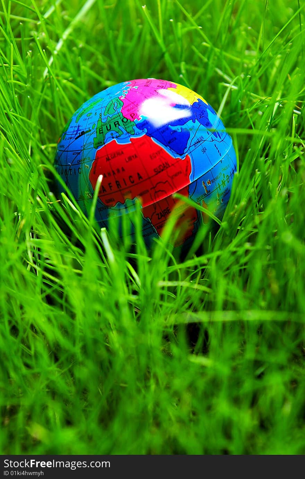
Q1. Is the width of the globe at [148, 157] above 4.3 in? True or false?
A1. false

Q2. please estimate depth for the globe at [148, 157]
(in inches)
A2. 10.4 in

